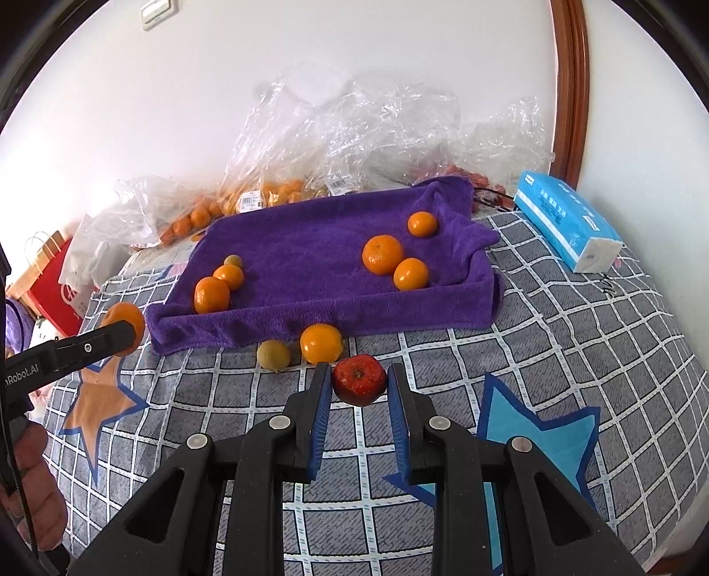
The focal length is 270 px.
On the image's horizontal axis, does the small red fruit near (359,379) fall left or right of the blue tissue pack? Answer in JSON.
Answer:
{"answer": "left"}
The blue tissue pack doesn't move. Which direction in the frame, up or down, does the greenish-yellow fruit near (274,354) have to travel to reach it? Answer in JSON.
Answer:
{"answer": "up"}
Moving the greenish-yellow fruit near (274,354) toward the blue tissue pack: is that a move to the left or to the right in this view? Answer in JSON.
Answer:
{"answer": "right"}
From where the camera sits, is the greenish-yellow fruit near (274,354) closer or farther than the small red fruit near (359,379)? Answer in JSON.
Answer:
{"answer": "farther"}
With the gripper camera view in mind, would the small red fruit near (359,379) be wider than 0.92 cm? Answer in JSON.
Answer:
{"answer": true}
